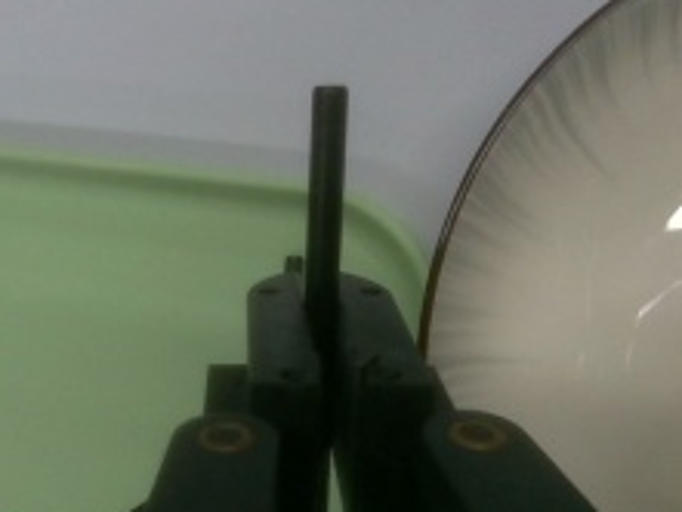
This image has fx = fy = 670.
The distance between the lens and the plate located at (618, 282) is 154 mm.
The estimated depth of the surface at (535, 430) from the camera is 151 mm.
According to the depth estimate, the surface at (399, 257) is 158 mm from the camera.
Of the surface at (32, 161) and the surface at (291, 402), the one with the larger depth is the surface at (32, 161).
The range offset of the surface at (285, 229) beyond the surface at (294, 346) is 81 mm.
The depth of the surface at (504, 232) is 146 mm.
